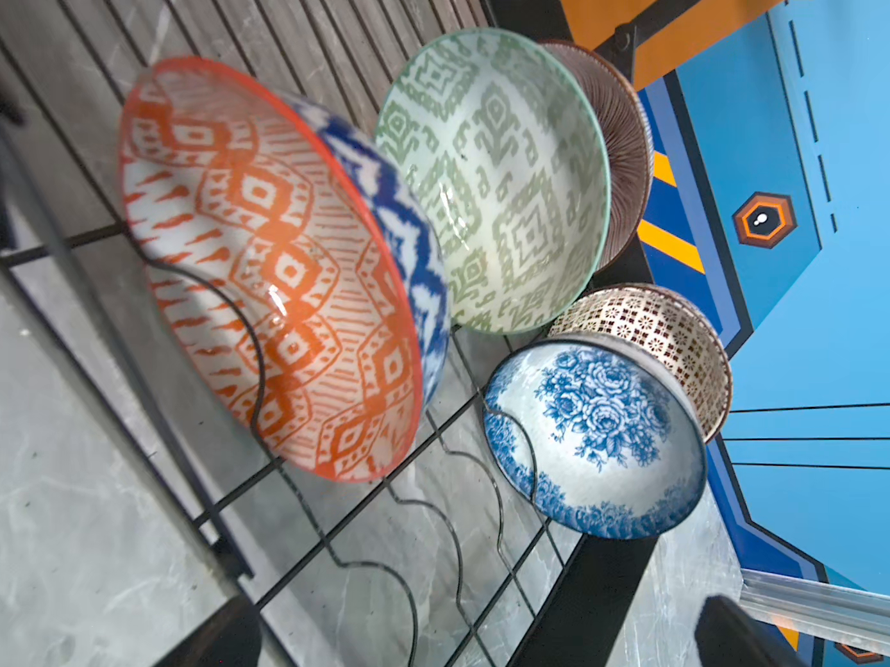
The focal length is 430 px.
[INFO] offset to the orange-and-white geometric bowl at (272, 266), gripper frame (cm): 8.4 to the left, 4.4 up and 11.4 forward
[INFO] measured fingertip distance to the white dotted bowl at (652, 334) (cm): 19.0
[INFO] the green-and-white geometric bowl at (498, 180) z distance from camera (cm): 23.8
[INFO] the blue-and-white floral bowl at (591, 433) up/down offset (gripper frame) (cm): 6.9 down
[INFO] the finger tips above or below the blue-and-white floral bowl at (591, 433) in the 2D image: below
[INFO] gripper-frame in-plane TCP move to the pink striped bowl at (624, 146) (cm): 7.2 to the right and 8.5 up
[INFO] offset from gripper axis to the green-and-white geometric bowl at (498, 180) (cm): 1.0 to the right and 6.8 up
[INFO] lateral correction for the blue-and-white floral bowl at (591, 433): right
